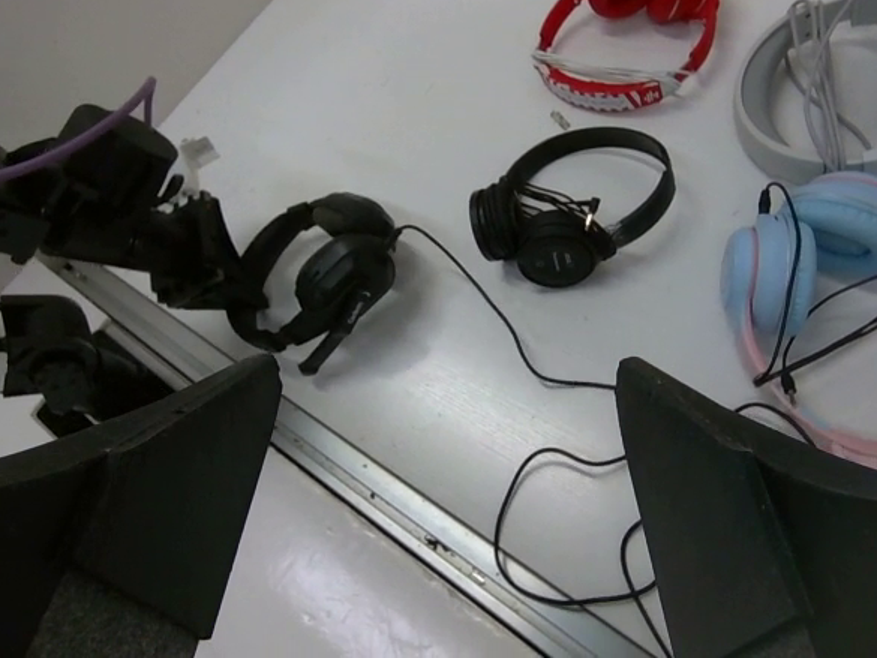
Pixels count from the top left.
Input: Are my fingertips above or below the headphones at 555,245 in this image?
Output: Below.
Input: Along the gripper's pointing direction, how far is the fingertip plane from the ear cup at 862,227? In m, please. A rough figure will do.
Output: Approximately 0.21 metres.
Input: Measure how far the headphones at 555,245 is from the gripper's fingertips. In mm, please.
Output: About 350 millimetres.
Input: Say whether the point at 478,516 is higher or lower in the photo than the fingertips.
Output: Lower.
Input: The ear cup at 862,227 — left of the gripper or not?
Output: Nope
